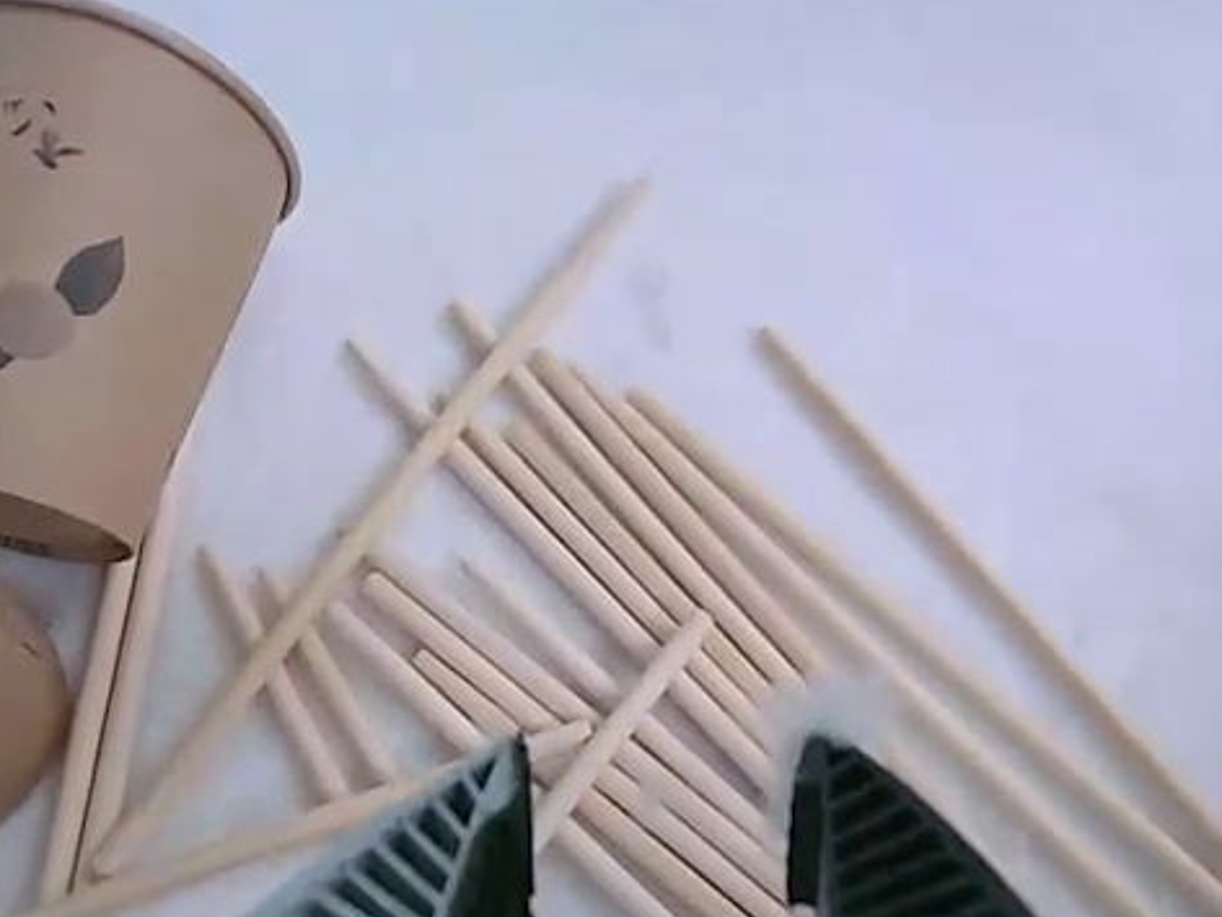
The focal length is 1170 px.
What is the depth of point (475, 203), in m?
0.240
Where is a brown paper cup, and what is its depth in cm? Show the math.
Pixel: (89, 190)
Edges: (20, 547), (119, 12)
Apparent span = √((119 - 20)² + (547 - 12)²) = 544 px
True span ≈ 8.2 cm
Distance = focal length · true span / apparent span = 1170 · 8.2 / 544 = 17.6 cm
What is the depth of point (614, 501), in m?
0.222
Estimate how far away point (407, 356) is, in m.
0.228
